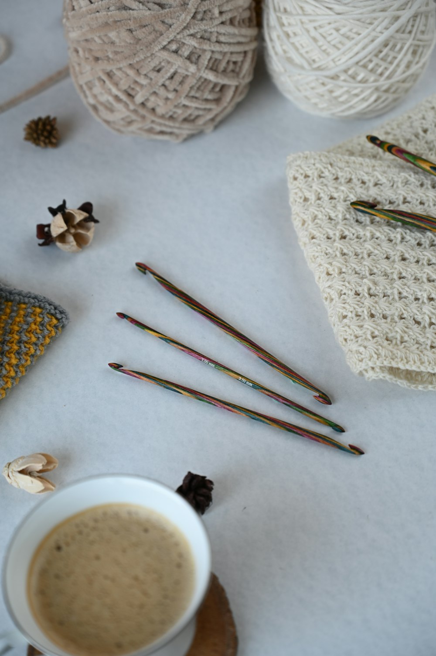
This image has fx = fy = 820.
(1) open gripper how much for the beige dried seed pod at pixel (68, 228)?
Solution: 37 mm
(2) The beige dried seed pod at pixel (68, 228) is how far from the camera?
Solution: 490 mm
